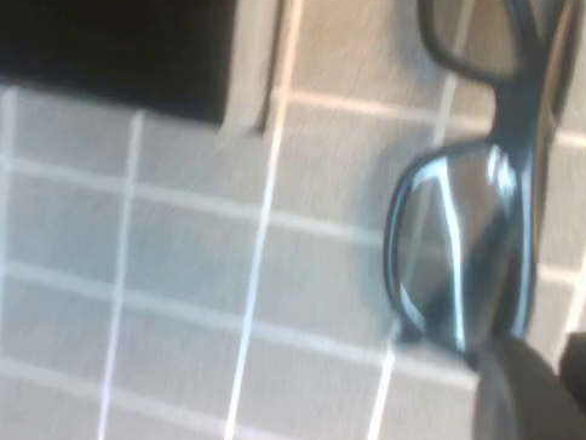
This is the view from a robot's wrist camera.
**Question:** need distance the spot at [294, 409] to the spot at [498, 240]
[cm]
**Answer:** 8.7 centimetres

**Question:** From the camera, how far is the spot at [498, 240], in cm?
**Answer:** 21.9 centimetres

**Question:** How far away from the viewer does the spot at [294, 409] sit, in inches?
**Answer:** 9.6 inches

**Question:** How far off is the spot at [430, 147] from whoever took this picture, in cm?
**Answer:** 22.1 centimetres

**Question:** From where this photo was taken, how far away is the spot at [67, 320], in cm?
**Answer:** 26.2 centimetres

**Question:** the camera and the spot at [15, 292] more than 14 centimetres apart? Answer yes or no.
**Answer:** yes

